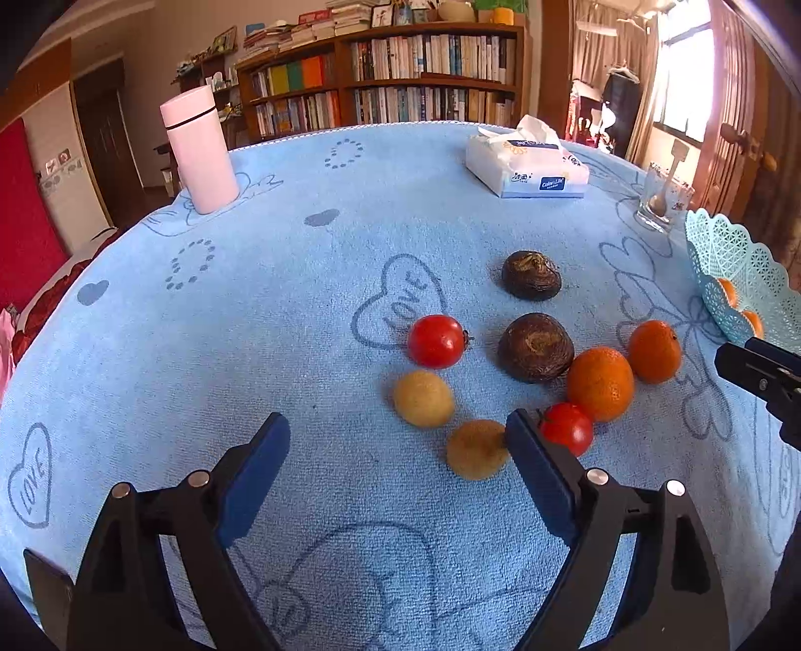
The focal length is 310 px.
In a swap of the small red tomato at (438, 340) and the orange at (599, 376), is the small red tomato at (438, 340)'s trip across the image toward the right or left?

right

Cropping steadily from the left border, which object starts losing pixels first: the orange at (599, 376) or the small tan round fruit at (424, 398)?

the small tan round fruit

